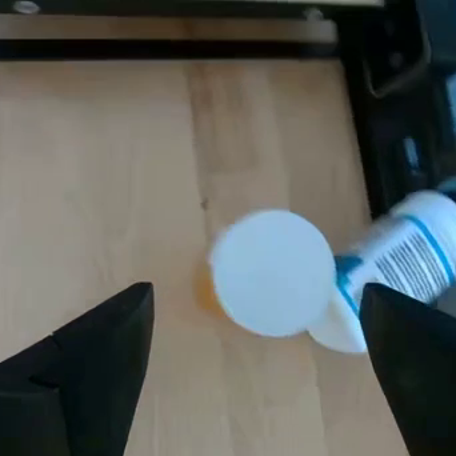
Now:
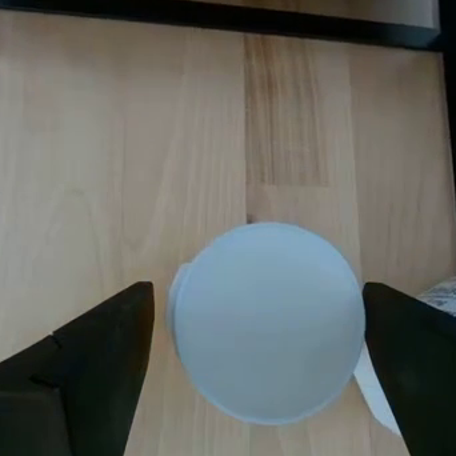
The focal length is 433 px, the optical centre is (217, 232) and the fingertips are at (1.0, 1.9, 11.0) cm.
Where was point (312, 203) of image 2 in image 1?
[253, 184]
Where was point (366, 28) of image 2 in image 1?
[281, 46]
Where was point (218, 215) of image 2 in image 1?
[179, 202]
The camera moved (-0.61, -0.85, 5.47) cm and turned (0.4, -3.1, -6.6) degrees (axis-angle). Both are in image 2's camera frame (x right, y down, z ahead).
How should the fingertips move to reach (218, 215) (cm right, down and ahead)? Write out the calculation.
In image 1: (179, 202)
Lens distortion: small, but the parallax is too slight for a reliable depth
Depth: about 17.8 cm
Right of the camera = (x - centre x) * depth / focal length = (218 - 217) * 17.8 / 433 = 0.0 cm
Down from the camera = (y - centre y) * depth / focal length = (215 - 232) * 17.8 / 433 = -0.7 cm
From the fingertips = (right, down, depth) - fingertips = (0.0, -0.7, 17.8) - (1.0, 1.9, 11.0) = (-1.0, -2.6, 6.8) cm
Between the fingers? no
